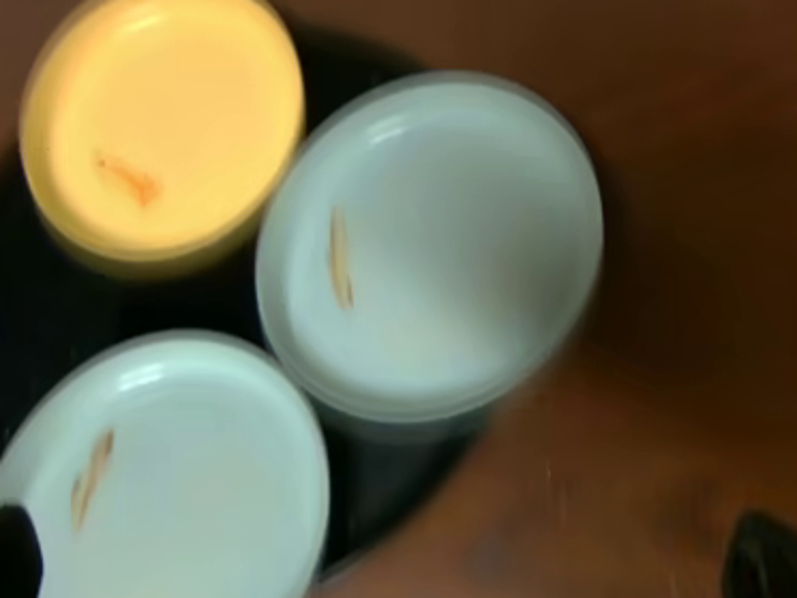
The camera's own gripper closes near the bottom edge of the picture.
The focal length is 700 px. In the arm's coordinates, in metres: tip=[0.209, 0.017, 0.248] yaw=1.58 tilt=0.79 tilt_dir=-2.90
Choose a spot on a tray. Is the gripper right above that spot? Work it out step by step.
Tray: at (28, 314)
Where the gripper would land: (495, 561)
Gap right in the image ≈ -0.281 m
Gap up in the image ≈ 0.145 m
Image right, in the arm's axes = (cos(yaw), sin(yaw)) = (cos(1.58), sin(1.58)) = (-0.009, 1.000)
Image up, in the arm's axes = (-sin(yaw), cos(yaw)) = (-1.000, -0.009)
Move = gap right × image right + gap up × image up = -0.281 × (-0.009, 1.000) + 0.145 × (-1.000, -0.009) = (-0.142, -0.282) m
Goal = tip + move = (0.209, 0.017) + (-0.142, -0.282) = (0.067, -0.265) m
Length of the move = √((-0.142)² + (-0.282)²) = 0.316 m
Lined up (within 0.02 m)? 0.316 ≥ 0.02, so no
